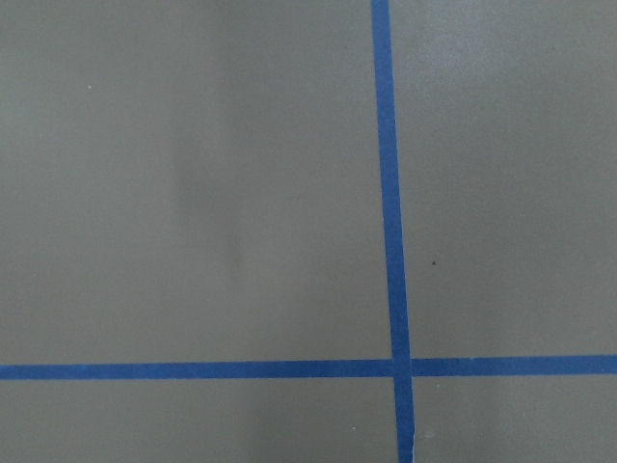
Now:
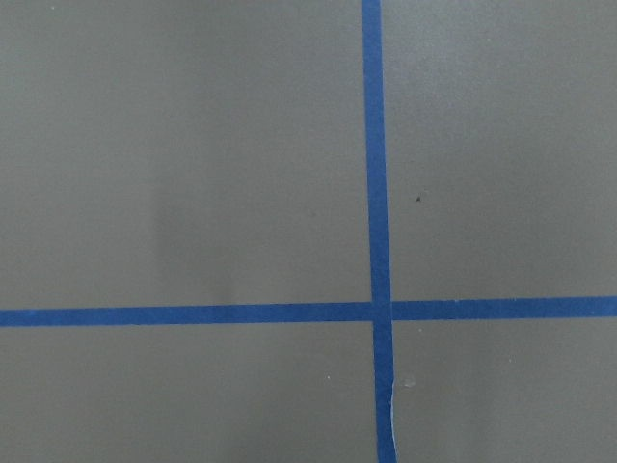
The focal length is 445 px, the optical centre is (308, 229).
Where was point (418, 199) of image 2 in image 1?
[434, 263]
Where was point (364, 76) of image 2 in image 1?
[380, 148]
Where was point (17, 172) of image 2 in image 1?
[65, 239]
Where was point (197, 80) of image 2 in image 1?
[224, 153]
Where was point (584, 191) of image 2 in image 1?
[592, 255]
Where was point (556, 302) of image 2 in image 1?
[567, 360]
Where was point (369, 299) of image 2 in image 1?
[390, 356]
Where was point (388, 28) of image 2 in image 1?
[400, 102]
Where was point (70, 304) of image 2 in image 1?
[118, 359]
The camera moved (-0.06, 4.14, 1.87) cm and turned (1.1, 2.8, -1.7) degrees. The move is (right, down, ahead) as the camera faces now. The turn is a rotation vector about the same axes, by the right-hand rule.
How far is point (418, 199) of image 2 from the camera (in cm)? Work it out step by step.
Match in image 1: (434, 263)
Lens distortion: small
Without the rotation = (434, 263) rotated by (-1.1, -2.8, 1.7) degrees = (410, 274)
Parallax in y = 274 - 199 = 75 px
Pixels from centre = 274 - 229 = 45 px
Depth = (focal length · move down - pixels from centre · move ahead) / parallax = (445 · 4.14 - 45 · 1.87) / 75 = (1842.3 - 84.15) / 75 = 1758.15 / 75 = 23.4 cm
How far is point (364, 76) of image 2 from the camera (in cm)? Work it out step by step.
Match in image 1: (380, 148)
Lens distortion: small
Without the rotation = (380, 148) rotated by (-1.1, -2.8, 1.7) degrees = (360, 159)
Parallax in y = 159 - 76 = 83 px
Pixels from centre = 159 - 229 = -70 px
Depth = (focal length · move down - pixels from centre · move ahead) / parallax = (445 · 4.14 - (-70) · 1.87) / 83 = (1842.3 - (-130.9)) / 83 = 1973.2 / 83 = 23.8 cm
